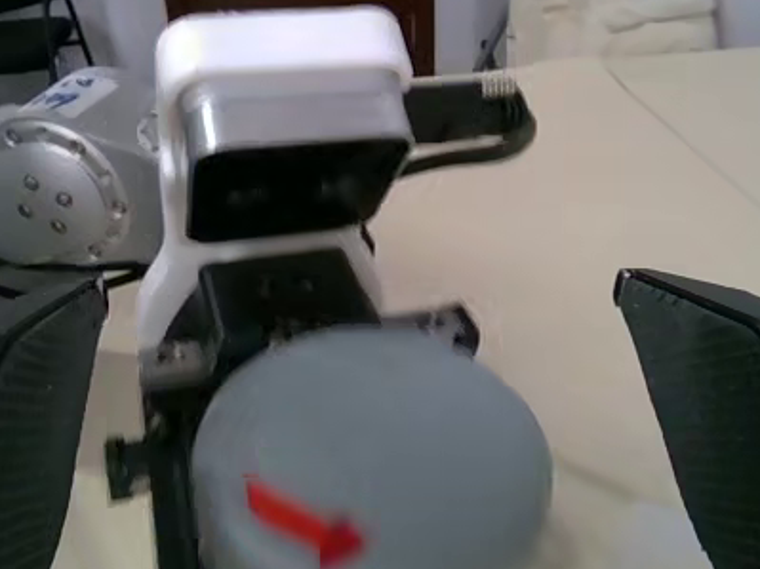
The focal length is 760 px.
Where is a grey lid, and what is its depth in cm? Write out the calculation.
Position in the image: (381, 429)
Edges: (193, 476), (551, 476)
Apparent size = 551 - 193 = 358 px
Physical size ≈ 4.5 cm
Distance from the camera = focal length × physical size / apparent size = 760 × 4.5 / 358 = 9.6 cm
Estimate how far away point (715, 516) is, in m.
0.080
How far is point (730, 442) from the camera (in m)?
0.077
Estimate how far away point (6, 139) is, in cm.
24.6
